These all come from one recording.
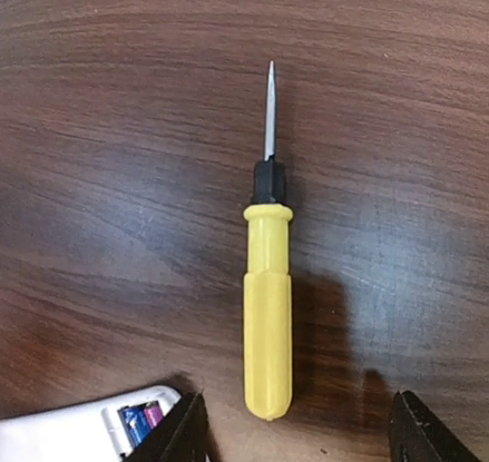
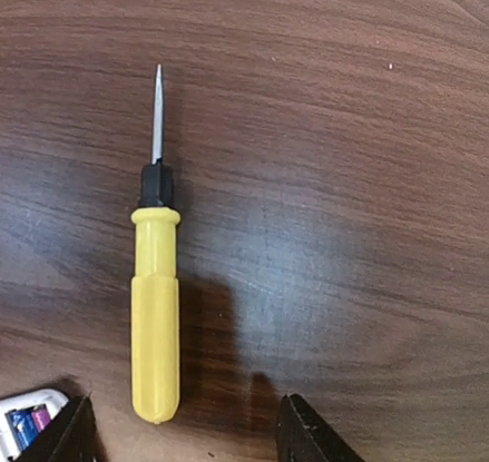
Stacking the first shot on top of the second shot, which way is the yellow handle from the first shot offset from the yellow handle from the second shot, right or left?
right
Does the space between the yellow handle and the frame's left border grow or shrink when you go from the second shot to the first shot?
grow
